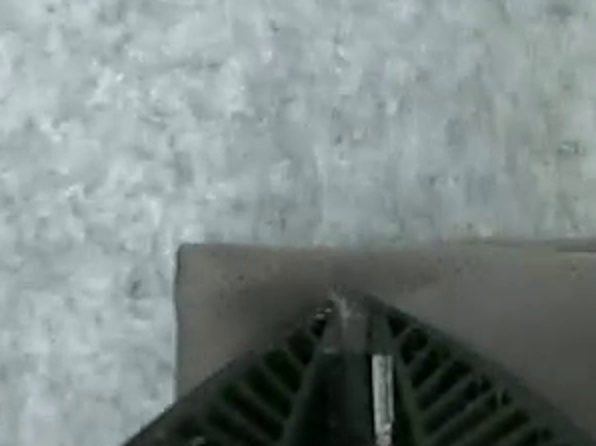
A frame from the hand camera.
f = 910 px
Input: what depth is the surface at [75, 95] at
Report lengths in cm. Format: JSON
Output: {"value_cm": 13}
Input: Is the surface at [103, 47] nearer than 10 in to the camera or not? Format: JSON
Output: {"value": true}
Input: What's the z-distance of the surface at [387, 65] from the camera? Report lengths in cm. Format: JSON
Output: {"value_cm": 13}
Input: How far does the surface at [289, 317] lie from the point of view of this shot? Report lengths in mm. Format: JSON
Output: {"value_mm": 124}
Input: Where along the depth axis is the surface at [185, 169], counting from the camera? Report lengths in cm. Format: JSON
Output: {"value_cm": 13}
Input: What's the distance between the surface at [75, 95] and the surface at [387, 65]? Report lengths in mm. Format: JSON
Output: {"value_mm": 43}
